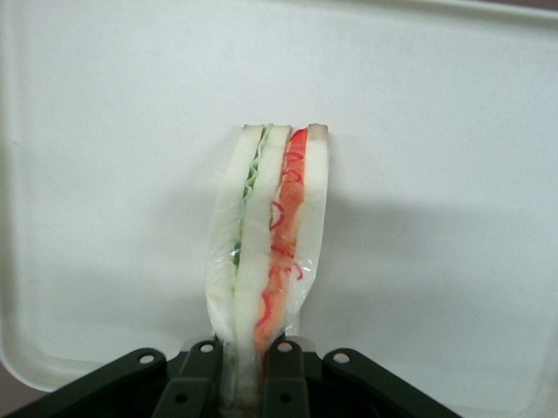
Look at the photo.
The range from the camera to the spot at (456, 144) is 0.20 m.
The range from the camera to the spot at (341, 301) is 0.22 m.
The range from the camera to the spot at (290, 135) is 0.19 m.
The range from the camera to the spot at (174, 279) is 0.22 m.
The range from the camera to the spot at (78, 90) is 0.19 m.
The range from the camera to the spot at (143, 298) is 0.22 m.
